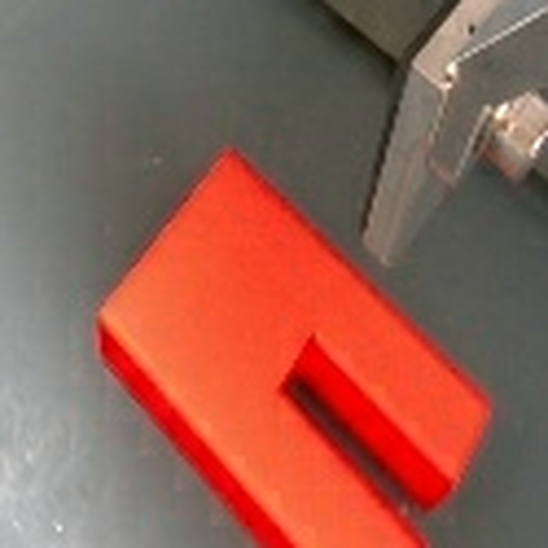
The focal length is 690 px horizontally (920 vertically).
Comparing the surface at (x=295, y=449) with the surface at (x=81, y=89), the object at greater depth is the surface at (x=81, y=89).
From where the picture was taken, the surface at (x=234, y=98) is about 26.4 cm away.
The depth of the surface at (x=488, y=510) is 22.7 cm.
The z-distance from the camera to the surface at (x=32, y=146) is 24.2 cm.
Looking through the camera, the surface at (x=164, y=475) is about 21.1 cm away.
distance from the surface at (x=81, y=89) to the surface at (x=32, y=146) is roughly 2.6 cm
